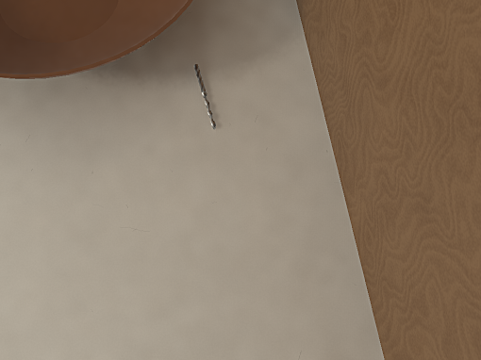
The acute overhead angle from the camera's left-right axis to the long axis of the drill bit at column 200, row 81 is 74 degrees.
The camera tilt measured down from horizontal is 65 degrees.
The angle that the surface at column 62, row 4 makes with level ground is 0 degrees.
